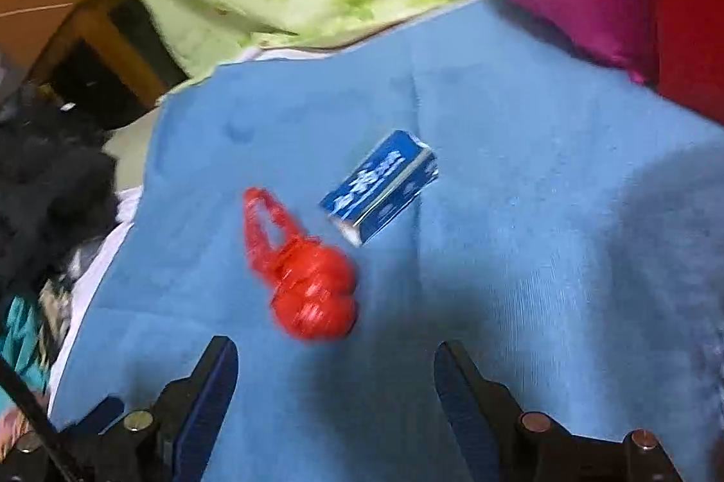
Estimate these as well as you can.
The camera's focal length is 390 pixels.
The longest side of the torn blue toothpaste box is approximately 8.6 centimeters.
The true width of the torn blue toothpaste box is 4.7 centimeters.
